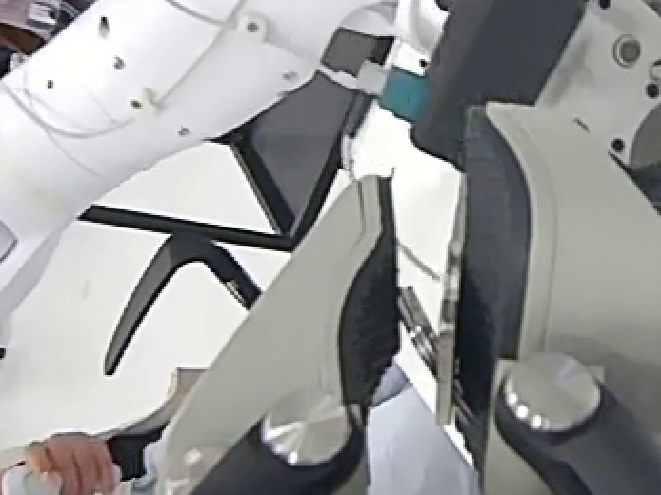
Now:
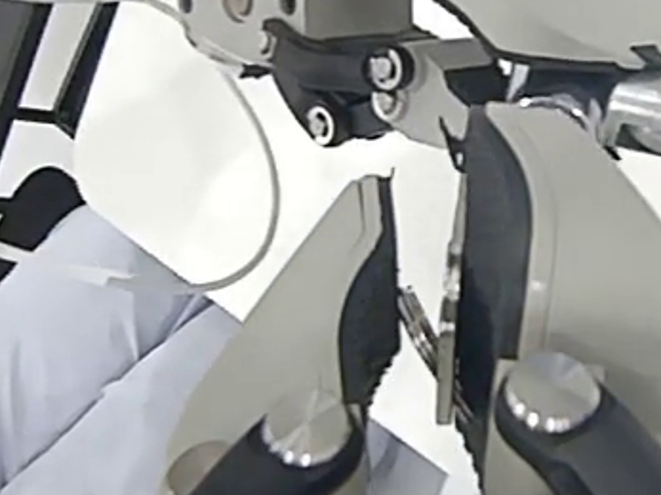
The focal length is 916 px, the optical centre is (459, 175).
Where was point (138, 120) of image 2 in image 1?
hidden
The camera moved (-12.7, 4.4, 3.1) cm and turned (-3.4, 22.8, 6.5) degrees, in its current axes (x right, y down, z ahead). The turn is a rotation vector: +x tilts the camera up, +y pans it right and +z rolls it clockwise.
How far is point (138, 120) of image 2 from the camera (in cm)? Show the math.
In image 1: hidden, so can't triangulate
Estimated depth ≈ 65.9 cm
